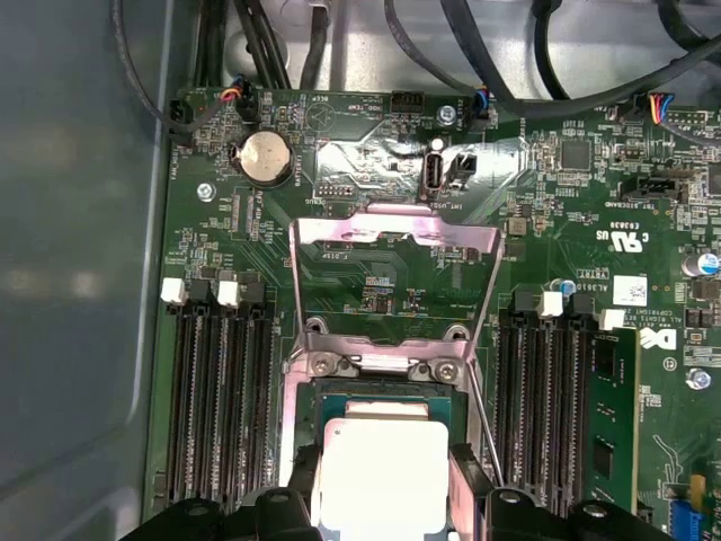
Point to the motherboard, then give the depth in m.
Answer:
[372,157], 0.178 m

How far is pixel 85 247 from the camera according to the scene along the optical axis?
134 mm

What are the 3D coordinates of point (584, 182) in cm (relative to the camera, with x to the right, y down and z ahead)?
(8.9, -3.7, 17.6)

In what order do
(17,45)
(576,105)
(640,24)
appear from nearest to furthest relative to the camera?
(17,45) < (576,105) < (640,24)

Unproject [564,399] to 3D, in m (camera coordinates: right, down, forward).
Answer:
(0.078, 0.047, 0.167)

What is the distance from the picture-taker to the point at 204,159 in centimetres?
18.0

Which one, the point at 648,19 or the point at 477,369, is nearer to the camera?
the point at 477,369

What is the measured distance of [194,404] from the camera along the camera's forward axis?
0.171 m

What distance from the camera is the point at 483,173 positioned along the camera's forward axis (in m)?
0.177

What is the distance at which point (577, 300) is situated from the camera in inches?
6.11

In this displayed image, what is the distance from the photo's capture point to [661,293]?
172 mm

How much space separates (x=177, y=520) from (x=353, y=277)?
102 millimetres

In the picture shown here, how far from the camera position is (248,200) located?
17.8 centimetres

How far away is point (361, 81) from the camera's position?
0.638ft

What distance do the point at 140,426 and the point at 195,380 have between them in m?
0.027

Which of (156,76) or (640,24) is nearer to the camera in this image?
(156,76)

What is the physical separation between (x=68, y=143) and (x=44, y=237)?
0.028 meters

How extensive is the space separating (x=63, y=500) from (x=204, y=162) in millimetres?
125
